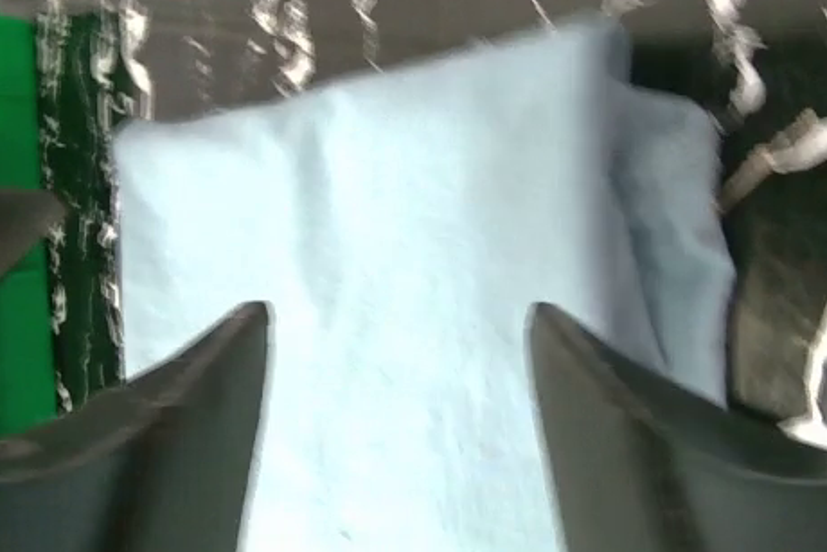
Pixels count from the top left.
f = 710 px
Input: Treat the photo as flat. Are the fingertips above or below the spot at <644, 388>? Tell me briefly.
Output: The fingertips appear above the spot at <644, 388> in the photo.
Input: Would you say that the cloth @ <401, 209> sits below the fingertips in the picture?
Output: No.
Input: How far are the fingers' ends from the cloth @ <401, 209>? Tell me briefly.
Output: Looks like 8.3 cm.
